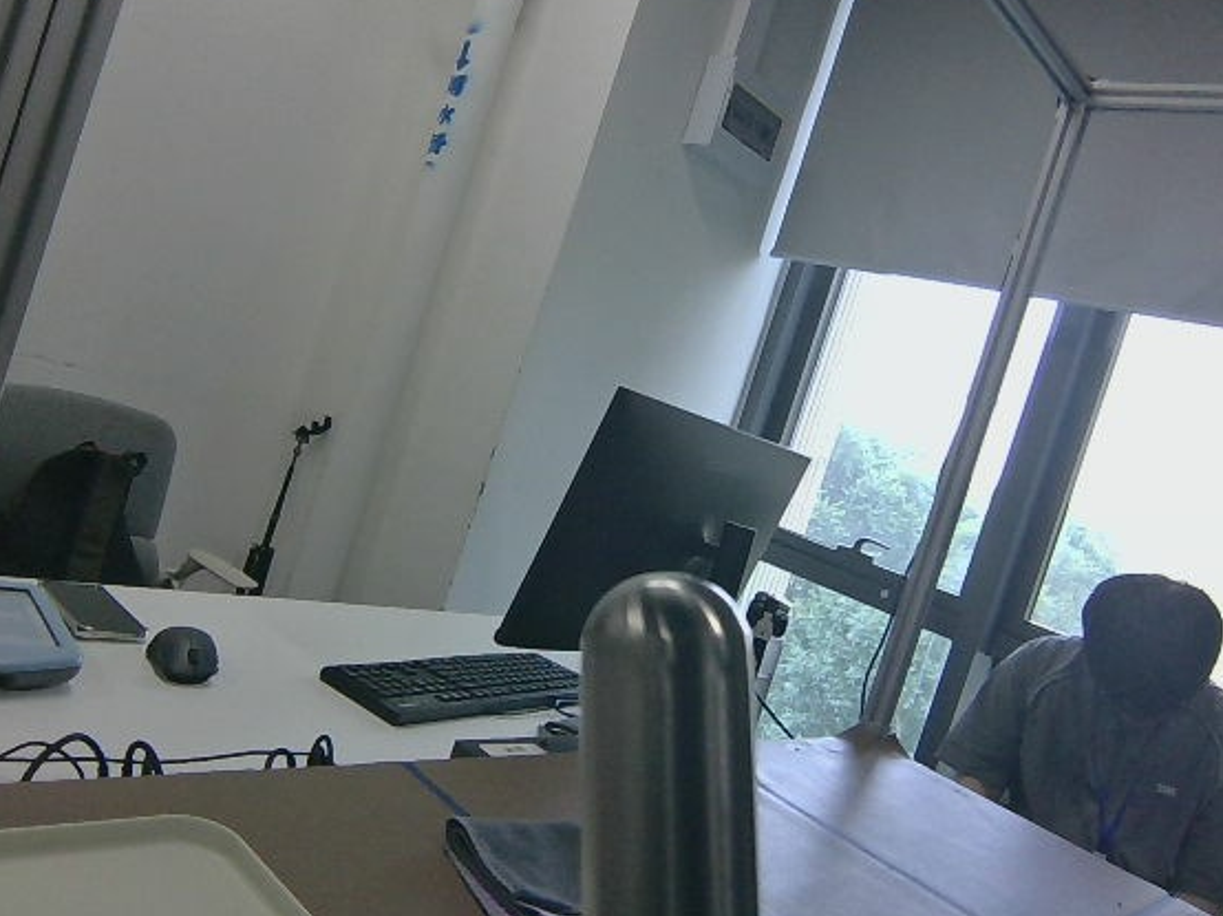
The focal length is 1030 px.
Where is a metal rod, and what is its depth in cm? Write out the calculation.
Location: (921, 574)
Opposite edges: (872, 732), (1077, 104)
Span in the image = √((1077 − 872)² + (732 − 104)²) = 661 px
Real span ≈ 88.9 cm
Distance = focal length × real span / span in the image = 1030 × 88.9 / 661 = 138.5 cm
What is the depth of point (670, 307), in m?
2.846
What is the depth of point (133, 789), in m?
0.653
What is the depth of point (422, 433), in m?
2.676
